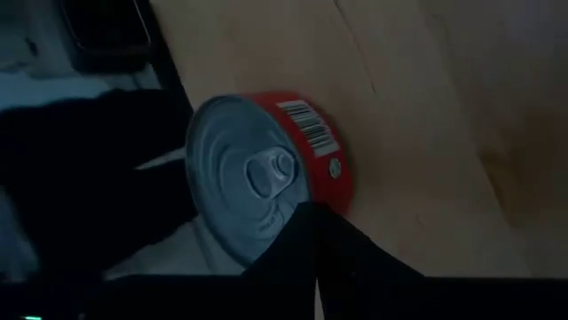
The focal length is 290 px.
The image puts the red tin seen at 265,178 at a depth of 5.2 inches.
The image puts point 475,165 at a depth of 3.9 inches.
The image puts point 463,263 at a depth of 4.3 inches.
